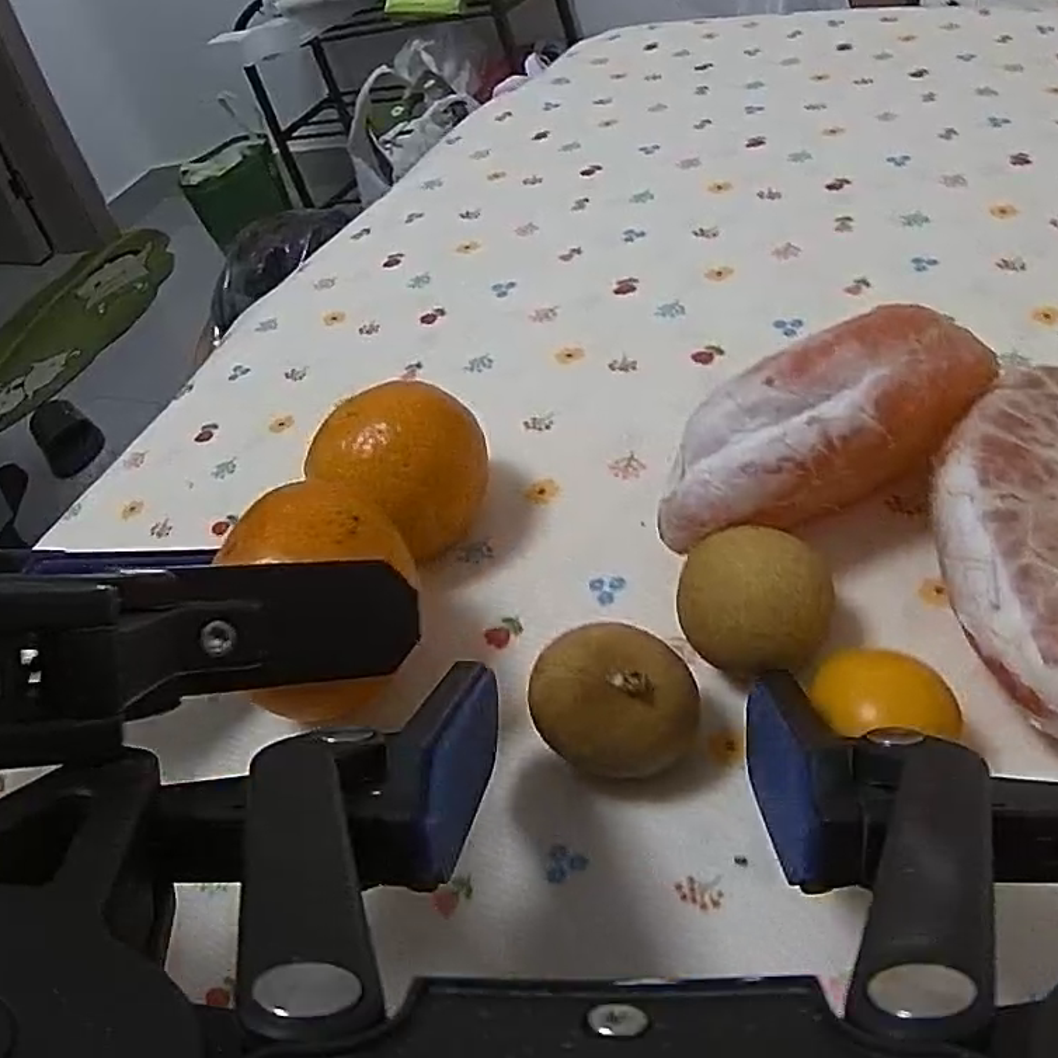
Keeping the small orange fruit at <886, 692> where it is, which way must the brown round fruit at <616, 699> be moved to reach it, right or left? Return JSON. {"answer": "right"}
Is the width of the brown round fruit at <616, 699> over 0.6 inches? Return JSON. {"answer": true}
